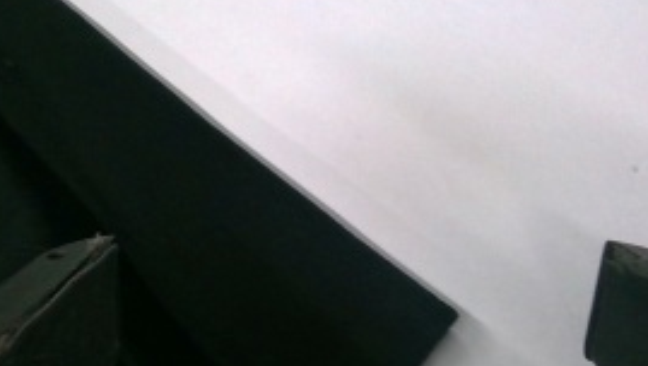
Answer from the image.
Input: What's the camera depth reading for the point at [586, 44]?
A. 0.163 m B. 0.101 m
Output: A.
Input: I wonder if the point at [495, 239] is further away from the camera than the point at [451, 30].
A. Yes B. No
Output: B.
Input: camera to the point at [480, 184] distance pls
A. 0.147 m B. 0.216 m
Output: A.
